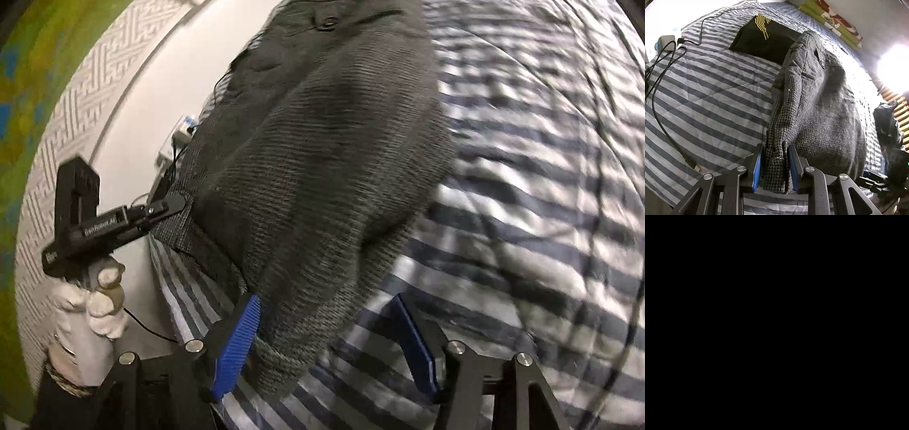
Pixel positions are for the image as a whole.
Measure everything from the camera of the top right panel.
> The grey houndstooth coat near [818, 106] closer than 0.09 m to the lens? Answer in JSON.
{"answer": false}
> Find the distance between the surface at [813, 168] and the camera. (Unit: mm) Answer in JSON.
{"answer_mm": 72}
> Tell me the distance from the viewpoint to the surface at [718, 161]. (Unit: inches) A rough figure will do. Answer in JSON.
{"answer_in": 5}
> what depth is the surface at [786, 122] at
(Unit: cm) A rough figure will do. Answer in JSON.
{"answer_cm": 12}
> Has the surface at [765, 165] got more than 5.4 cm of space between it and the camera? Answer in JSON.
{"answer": true}
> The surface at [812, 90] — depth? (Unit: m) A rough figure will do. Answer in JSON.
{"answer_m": 0.20}
